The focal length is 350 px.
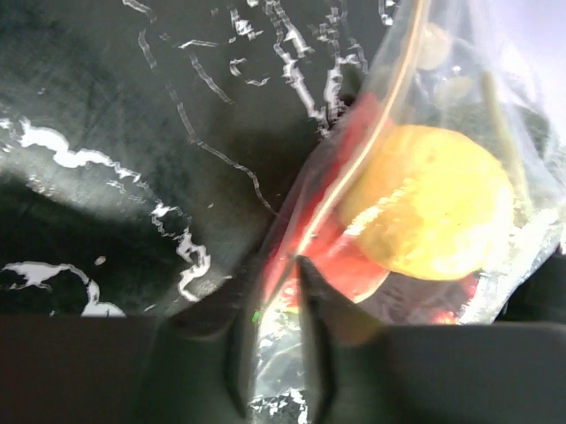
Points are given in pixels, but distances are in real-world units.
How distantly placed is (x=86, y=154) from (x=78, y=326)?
3.74 inches

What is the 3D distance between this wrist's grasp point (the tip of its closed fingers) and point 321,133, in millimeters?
93

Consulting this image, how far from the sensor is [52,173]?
105 millimetres

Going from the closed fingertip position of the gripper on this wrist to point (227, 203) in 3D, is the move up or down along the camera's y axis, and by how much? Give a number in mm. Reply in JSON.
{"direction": "up", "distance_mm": 25}

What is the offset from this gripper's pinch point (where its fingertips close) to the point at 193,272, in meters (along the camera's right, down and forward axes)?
(-0.038, 0.006, 0.003)

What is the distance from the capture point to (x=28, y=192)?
10.2 centimetres

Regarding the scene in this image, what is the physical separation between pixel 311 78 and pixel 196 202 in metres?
0.10

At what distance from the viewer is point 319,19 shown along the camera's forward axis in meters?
0.19

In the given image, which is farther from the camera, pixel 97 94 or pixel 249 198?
pixel 249 198

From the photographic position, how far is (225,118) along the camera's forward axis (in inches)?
5.97

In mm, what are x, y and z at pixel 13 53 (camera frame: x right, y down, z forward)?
(-74, -45, 94)

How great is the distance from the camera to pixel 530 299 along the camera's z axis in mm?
315

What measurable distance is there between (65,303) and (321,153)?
0.14m

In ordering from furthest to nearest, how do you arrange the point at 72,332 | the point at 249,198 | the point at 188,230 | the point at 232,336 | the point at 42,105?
the point at 249,198
the point at 188,230
the point at 42,105
the point at 232,336
the point at 72,332

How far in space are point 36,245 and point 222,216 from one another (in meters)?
0.07

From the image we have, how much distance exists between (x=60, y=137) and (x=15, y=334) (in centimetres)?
9.2

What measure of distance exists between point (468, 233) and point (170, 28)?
138mm

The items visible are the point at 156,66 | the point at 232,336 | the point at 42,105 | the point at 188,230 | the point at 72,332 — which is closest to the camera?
the point at 72,332

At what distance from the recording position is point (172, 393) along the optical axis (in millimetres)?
42

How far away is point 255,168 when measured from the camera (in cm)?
17.0

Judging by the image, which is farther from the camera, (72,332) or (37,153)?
(37,153)

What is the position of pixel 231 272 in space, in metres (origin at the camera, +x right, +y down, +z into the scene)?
(-0.026, 0.028, 0.169)

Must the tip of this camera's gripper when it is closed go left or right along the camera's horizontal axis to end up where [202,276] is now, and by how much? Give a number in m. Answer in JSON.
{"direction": "left", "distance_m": 0.035}

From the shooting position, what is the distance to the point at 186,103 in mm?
136

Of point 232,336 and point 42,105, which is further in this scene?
point 42,105

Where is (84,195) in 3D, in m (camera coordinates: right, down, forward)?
(-0.066, -0.006, 0.113)

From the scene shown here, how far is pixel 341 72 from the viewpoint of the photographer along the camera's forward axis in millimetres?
213
